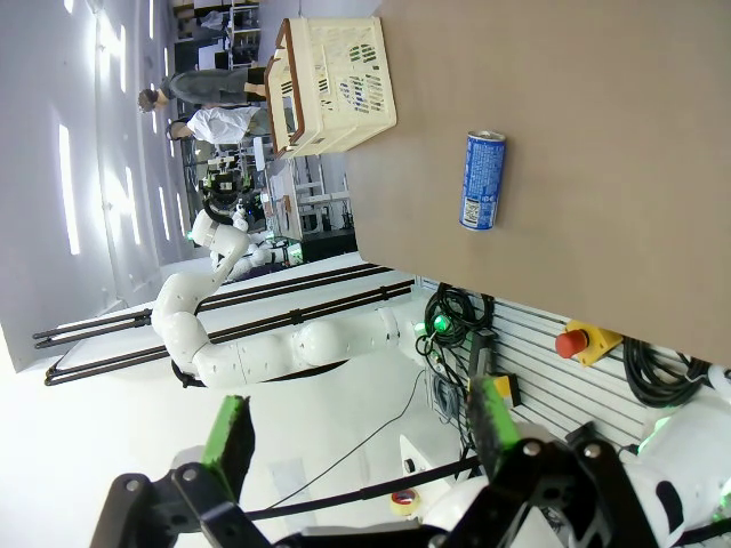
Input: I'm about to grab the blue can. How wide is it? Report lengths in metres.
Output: ~0.051 m.
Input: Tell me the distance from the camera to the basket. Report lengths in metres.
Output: ~0.730 m.
